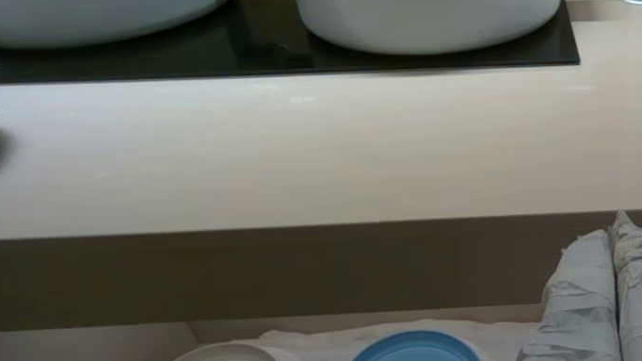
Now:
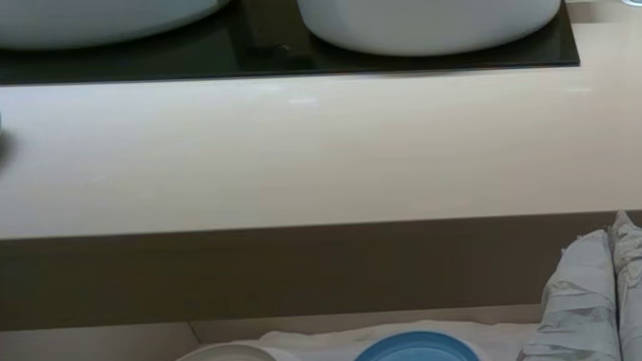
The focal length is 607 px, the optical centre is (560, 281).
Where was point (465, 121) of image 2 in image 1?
[465, 120]
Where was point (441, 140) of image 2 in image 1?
[440, 140]
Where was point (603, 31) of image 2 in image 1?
[604, 29]
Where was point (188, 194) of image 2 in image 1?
[186, 194]
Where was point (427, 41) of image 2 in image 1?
[427, 39]
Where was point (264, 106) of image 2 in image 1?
[263, 104]
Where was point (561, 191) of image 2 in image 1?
[561, 191]
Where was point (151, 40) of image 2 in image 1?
[149, 38]
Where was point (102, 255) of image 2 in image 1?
[99, 255]
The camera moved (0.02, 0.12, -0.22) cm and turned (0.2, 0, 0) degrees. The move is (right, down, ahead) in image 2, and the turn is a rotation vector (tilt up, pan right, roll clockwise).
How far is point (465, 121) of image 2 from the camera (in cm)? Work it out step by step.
Same point in image 1: (465, 120)
Lens distortion: small
With the camera's turn undone = (465, 120) rotated by (-0.2, 0, 0) degrees = (465, 122)
Parallax in y = 122 - 121 = 1 px, too small to triangulate
Depth by eye ≈ 56.0 cm
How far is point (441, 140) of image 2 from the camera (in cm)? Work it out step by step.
Same point in image 1: (440, 140)
Lens distortion: small
With the camera's turn undone = (440, 140) rotated by (-0.2, 0, 0) degrees = (440, 142)
Parallax in y = 142 - 140 = 2 px, too small to triangulate
Depth by eye ≈ 53.3 cm
